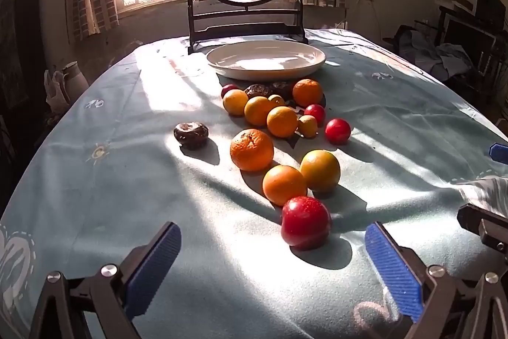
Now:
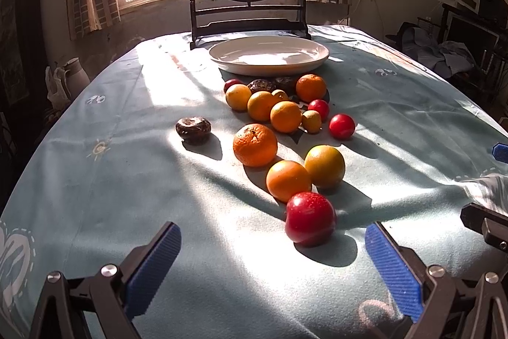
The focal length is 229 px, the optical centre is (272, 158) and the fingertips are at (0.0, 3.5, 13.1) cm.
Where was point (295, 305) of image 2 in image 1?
[291, 306]
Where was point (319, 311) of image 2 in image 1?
[314, 313]
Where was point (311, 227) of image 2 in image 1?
[306, 231]
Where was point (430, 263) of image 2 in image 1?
[429, 263]
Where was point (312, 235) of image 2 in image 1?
[307, 238]
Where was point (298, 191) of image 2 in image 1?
[294, 195]
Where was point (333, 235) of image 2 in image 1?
[328, 238]
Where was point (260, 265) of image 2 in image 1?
[256, 268]
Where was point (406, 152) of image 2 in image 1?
[402, 155]
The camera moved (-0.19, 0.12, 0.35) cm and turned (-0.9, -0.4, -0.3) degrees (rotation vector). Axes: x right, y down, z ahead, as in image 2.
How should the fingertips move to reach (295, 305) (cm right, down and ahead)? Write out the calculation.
In image 1: (291, 306)
Lens distortion: too large to triangulate
Depth by eye ≈ 11.7 cm
Right of the camera ≈ 1.4 cm
Down from the camera ≈ 8.9 cm
Offset = (right, down, depth) − fingertips = (1.4, 8.9, 11.7) − (0.0, 3.5, 13.1) = (1.4, 5.4, -1.4) cm
Would closing now pinch that exact spot? no
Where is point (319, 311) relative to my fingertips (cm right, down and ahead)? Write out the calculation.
In image 1: (314, 313)
Lens distortion: too large to triangulate
Depth by eye ≈ 11.2 cm
Right of the camera ≈ 2.8 cm
Down from the camera ≈ 9.2 cm
Offset = (right, down, depth) − fingertips = (2.8, 9.2, 11.2) − (0.0, 3.5, 13.1) = (2.8, 5.7, -1.9) cm
Would closing now pinch that exact spot? no
